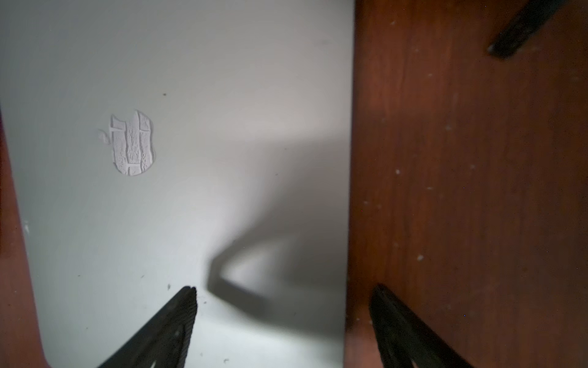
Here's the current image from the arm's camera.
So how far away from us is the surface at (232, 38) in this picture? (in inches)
3.5 in

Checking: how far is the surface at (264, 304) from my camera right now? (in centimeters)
10.1 cm

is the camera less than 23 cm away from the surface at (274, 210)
Yes

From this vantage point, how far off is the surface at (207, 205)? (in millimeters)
100 mm

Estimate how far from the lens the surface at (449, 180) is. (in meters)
0.081 m

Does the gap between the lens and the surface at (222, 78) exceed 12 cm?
No

